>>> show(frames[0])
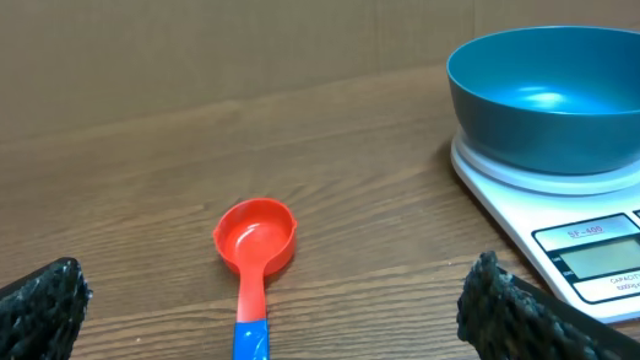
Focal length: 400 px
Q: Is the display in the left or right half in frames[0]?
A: right
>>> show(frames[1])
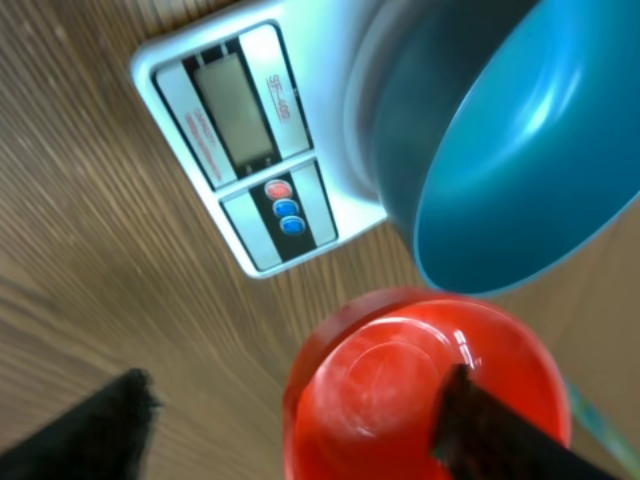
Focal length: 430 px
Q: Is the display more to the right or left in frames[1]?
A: left
